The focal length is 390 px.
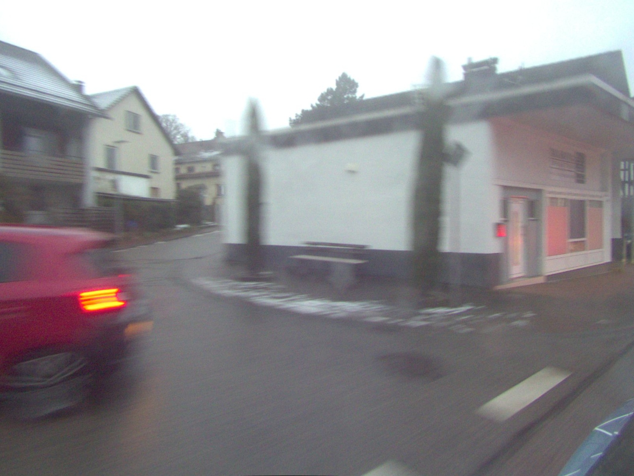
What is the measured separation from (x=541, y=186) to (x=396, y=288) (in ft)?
18.8

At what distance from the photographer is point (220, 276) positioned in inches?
392

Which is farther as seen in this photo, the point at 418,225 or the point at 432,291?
the point at 432,291

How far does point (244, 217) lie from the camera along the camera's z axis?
9.65 metres

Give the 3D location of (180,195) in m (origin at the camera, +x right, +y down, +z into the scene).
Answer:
(-9.98, -2.98, 28.02)

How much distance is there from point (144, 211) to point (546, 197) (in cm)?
1876

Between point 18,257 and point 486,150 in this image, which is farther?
point 486,150

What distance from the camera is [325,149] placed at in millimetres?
11422

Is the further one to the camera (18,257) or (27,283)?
(18,257)

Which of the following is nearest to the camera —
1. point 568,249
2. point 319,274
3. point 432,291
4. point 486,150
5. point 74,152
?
point 432,291

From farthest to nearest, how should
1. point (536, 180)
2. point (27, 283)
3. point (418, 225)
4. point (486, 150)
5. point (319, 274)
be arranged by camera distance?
point (536, 180), point (319, 274), point (486, 150), point (418, 225), point (27, 283)

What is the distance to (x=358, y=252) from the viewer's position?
10.6 metres

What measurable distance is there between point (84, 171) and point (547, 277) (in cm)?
2005

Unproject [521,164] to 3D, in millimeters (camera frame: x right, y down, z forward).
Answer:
(5426, -1891, 10835)

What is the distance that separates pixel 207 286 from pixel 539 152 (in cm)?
986

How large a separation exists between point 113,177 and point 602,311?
25.3 meters

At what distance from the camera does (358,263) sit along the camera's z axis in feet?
34.6

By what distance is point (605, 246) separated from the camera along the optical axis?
14.5 metres

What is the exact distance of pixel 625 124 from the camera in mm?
11335

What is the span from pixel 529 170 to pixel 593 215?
4684 millimetres

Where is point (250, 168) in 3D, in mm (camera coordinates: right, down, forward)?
(-1631, -1617, 9468)

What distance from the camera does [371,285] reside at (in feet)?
30.3

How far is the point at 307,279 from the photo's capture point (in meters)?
9.96
